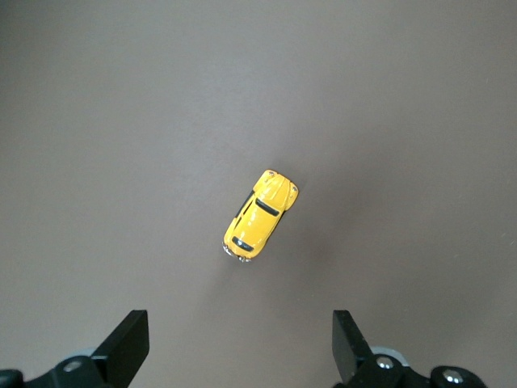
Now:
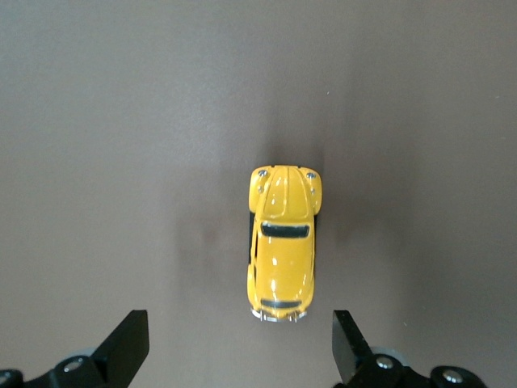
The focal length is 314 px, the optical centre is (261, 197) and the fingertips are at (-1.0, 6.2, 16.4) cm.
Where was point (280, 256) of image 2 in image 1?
[256, 219]
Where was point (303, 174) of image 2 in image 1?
[290, 186]
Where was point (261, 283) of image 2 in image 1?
[238, 229]
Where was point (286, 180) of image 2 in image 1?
[280, 184]
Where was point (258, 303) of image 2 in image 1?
[229, 239]
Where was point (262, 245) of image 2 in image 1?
[250, 209]
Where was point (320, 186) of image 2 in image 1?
[295, 197]
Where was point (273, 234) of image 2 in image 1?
[259, 206]
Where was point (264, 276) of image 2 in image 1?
[242, 226]
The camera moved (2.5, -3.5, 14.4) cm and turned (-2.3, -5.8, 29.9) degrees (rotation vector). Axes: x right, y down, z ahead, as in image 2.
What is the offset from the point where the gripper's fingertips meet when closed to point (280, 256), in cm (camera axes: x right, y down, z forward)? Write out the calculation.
In image 1: (256, 219)
Lens distortion: small
With the camera's turn undone = (256, 219) rotated by (2.3, 5.8, -29.9) degrees = (295, 198)
Parallax in y = 198 - 256 = -58 px
Pixels from centre = 198 - 197 = 1 px
Depth = (focal length * move down - pixels from centre * move ahead) / parallax = (314 * (-3.5) - 1 * 14.4) / (-58) = (-1099 - 14.4) / (-58) = -1113.4 / (-58) = 19.2 cm
Right of the camera = (x - centre x) * depth / focal length = (280 - 261) * 19.2 / 314 = 1.2 cm
Down from the camera = (y - centre y) * depth / focal length = (256 - 197) * 19.2 / 314 = 3.6 cm
From the fingertips = (right, down, depth) - fingertips = (1.2, 3.6, 19.2) - (-1.0, 6.2, 16.4) = (2.2, -2.6, 2.8) cm
Between the fingers? no
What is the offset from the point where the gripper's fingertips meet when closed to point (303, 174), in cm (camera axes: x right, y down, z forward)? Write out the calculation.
In image 1: (290, 186)
Lens distortion: small
With the camera's turn undone = (290, 186) rotated by (2.3, 5.8, -29.9) degrees = (308, 152)
Parallax in y = 152 - 174 = -22 px
Pixels from centre = 152 - 197 = -45 px
Depth = (focal length * move down - pixels from centre * move ahead) / parallax = (314 * (-3.5) - (-45) * 14.4) / (-22) = (-1099 - (-648)) / (-22) = -451 / (-22) = 20.5 cm
Right of the camera = (x - centre x) * depth / focal length = (303 - 261) * 20.5 / 314 = 2.7 cm
Down from the camera = (y - centre y) * depth / focal length = (174 - 197) * 20.5 / 314 = -1.5 cm
From the fingertips = (right, down, depth) - fingertips = (2.7, -1.5, 20.5) - (-1.0, 6.2, 16.4) = (3.7, -7.7, 4.1) cm
Between the fingers? no
